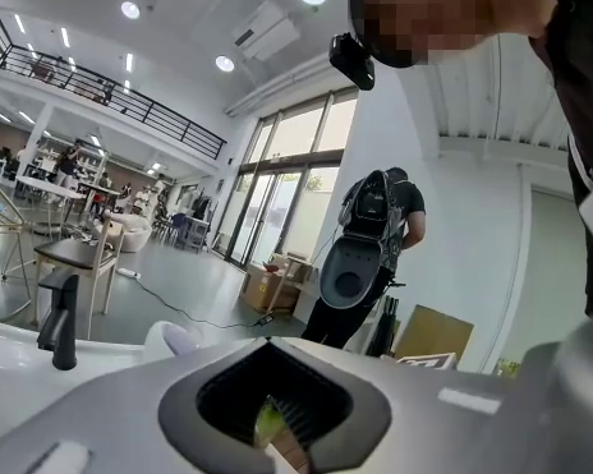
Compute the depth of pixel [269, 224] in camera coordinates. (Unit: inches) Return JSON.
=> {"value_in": 155.1}
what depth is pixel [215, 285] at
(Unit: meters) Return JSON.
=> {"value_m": 2.384}
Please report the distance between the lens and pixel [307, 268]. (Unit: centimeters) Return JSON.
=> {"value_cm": 238.3}
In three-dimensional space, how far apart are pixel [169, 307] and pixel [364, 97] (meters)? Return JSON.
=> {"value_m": 4.022}
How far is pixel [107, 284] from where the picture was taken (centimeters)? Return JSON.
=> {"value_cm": 81.8}
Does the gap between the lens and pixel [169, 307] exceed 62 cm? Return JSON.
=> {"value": true}
